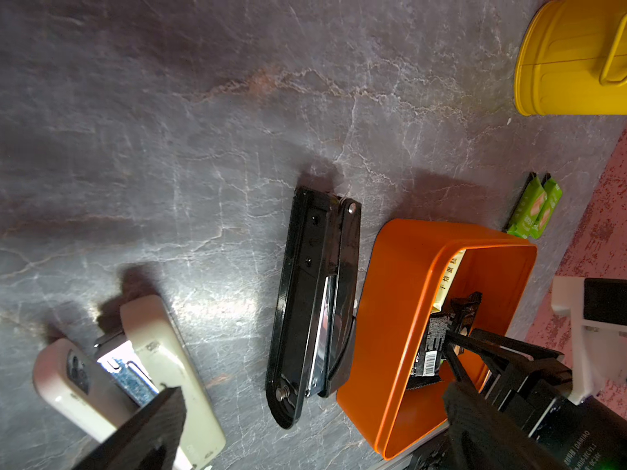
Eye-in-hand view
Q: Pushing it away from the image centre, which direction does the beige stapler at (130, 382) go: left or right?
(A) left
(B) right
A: A
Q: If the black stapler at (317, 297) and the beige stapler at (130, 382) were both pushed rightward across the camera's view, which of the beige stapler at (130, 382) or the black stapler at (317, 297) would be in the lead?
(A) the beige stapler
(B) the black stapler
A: B
